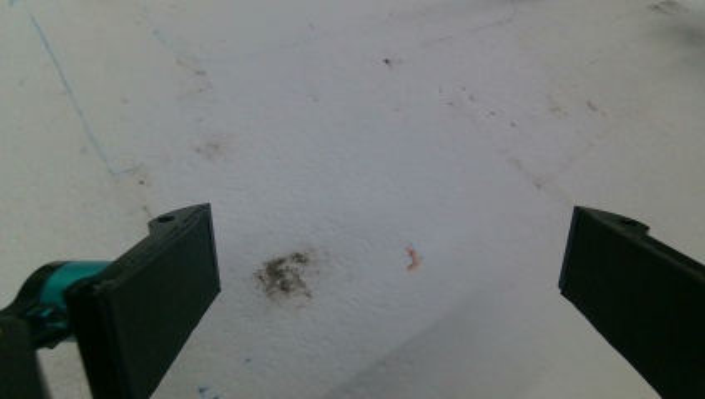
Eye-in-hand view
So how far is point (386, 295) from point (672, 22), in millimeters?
419

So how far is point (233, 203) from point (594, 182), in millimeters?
199

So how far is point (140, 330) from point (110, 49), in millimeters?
198

